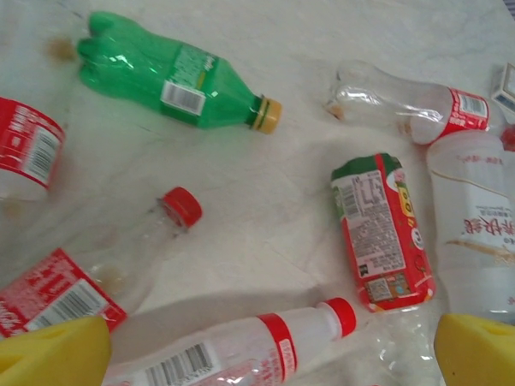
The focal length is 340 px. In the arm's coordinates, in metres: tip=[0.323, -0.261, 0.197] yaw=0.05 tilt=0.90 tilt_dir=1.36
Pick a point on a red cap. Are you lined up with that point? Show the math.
Red cap: at (345, 317)
Going straight down, the gripper lands at: (206, 343)
Gap right in the picture ≈ 0.105 m
Gap up in the picture ≈ 0.018 m
Picture right, in the arm's axes = (cos(yaw), sin(yaw)) = (cos(0.05), sin(0.05)) = (0.999, 0.050)
Picture up, in the arm's axes = (-sin(yaw), cos(yaw)) = (-0.050, 0.999)
Move = gap right · picture right + gap up · picture up = 0.105 · (0.999, 0.050) + 0.018 · (-0.050, 0.999) = (0.104, 0.023) m
New position = tip + move = (0.323, -0.261) + (0.104, 0.023) = (0.427, -0.238) m
Distance to move = √(0.104² + 0.023²) = 0.107 m
Lined up (within 0.02 m)? 0.107 ≥ 0.02, so no
